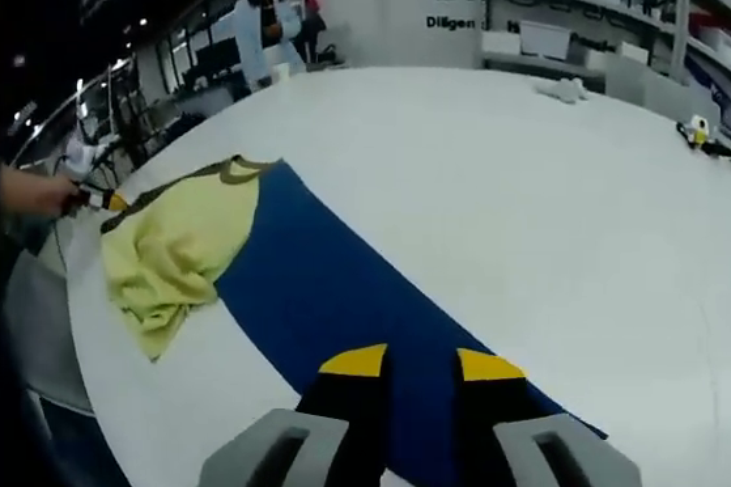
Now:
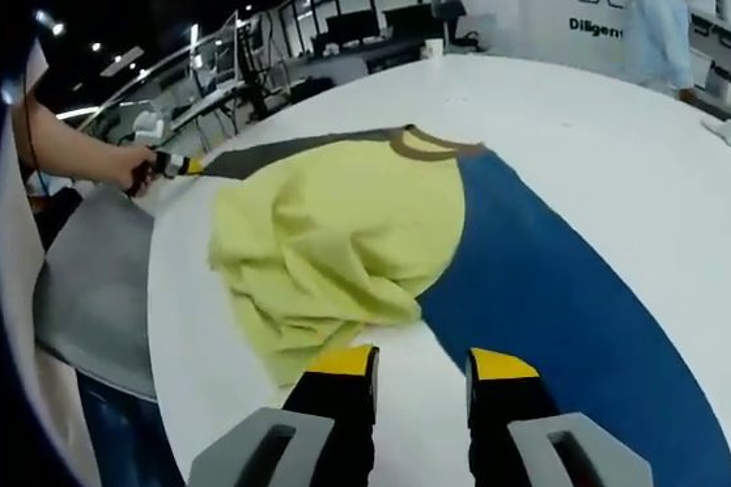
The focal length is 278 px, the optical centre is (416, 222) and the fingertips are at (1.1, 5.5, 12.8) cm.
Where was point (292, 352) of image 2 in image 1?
[150, 332]
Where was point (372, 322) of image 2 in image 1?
[191, 303]
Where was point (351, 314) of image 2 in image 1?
[177, 300]
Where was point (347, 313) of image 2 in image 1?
[175, 300]
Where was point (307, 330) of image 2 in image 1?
[159, 316]
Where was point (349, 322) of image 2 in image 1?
[180, 306]
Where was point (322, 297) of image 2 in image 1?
[161, 293]
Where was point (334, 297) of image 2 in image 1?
[168, 292]
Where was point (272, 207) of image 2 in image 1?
[134, 242]
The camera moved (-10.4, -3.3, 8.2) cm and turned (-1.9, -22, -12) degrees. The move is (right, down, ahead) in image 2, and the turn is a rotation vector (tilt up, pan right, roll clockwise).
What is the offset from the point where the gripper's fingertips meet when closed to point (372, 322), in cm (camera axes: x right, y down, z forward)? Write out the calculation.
In image 1: (191, 303)
Lens distortion: large, but it has little effect on this depth
Without the rotation = (191, 303) rotated by (1.9, 22, 12) degrees = (323, 249)
Parallax in y = 249 - 322 = -73 px
Pixels from centre = 249 - 222 = 27 px
Depth = (focal length × move down - pixels from centre × move ahead) / parallax = (278 × (-3.3) - 27 × 8.2) / (-73) = (-917.4 - 221.4) / (-73) = -1138.8 / (-73) = 15.6 cm
Right of the camera ≈ -2.6 cm
Down from the camera ≈ 5.9 cm
From the fingertips = (right, down, depth) - fingertips = (-2.6, 5.9, 15.6) - (1.1, 5.5, 12.8) = (-3.7, 0.4, 2.8) cm
Between the fingers? no
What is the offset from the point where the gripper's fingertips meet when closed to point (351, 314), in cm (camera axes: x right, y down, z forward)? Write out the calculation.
In image 1: (177, 300)
Lens distortion: large, but it has little effect on this depth
Without the rotation = (177, 300) rotated by (1.9, 22, 12) degrees = (315, 244)
Parallax in y = 244 - 314 = -70 px
Pixels from centre = 244 - 222 = 22 px
Depth = (focal length × move down - pixels from centre × move ahead) / parallax = (278 × (-3.3) - 22 × 8.2) / (-70) = (-917.4 - 180.4) / (-70) = -1097.8 / (-70) = 15.7 cm
Right of the camera ≈ -3.9 cm
Down from the camera ≈ 5.5 cm
From the fingertips = (right, down, depth) - fingertips = (-3.9, 5.5, 15.7) - (1.1, 5.5, 12.8) = (-5.0, 0.0, 2.9) cm
Between the fingers? no
